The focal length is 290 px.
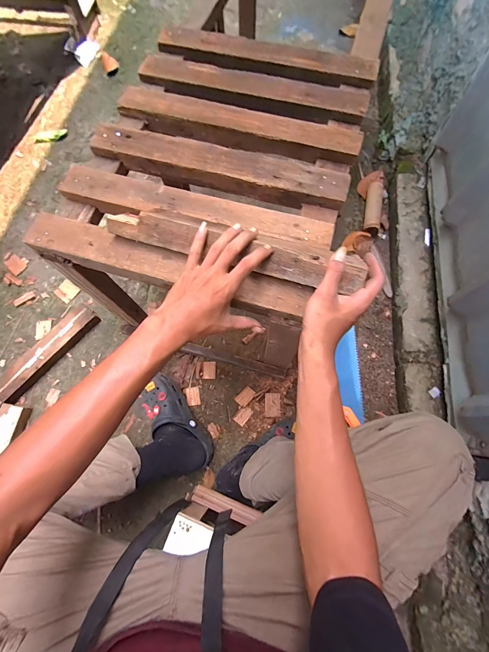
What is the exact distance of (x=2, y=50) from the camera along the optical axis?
1316mm

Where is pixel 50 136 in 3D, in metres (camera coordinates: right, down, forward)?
(-0.737, -0.721, 1.115)

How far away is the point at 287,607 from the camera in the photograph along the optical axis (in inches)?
14.12

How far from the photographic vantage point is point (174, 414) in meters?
0.70

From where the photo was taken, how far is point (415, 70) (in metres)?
1.07

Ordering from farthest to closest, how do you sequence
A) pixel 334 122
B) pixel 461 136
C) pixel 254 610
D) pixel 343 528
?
pixel 461 136 > pixel 334 122 > pixel 254 610 > pixel 343 528

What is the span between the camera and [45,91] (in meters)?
1.22

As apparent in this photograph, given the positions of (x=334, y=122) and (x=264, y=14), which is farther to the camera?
(x=264, y=14)

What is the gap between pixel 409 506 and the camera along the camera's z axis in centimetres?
36.8

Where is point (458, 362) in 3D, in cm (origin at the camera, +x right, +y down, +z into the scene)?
(49.5, 8.3, 67.7)

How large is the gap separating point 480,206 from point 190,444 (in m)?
0.85

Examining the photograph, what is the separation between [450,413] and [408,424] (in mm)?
358

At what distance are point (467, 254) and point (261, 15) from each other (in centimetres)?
153.9

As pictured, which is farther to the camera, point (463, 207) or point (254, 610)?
point (463, 207)

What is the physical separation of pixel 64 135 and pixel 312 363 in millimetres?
1340

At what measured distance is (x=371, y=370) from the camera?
824mm

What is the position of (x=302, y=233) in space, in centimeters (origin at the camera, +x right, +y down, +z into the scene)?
(8.9, -14.3, 45.1)

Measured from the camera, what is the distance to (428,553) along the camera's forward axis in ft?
1.20

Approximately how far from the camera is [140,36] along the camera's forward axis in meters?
1.33

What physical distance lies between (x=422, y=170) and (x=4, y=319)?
1.38m

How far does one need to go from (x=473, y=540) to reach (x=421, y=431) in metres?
0.40

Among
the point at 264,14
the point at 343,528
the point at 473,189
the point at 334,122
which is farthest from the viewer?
the point at 264,14

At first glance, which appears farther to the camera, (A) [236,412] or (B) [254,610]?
(A) [236,412]
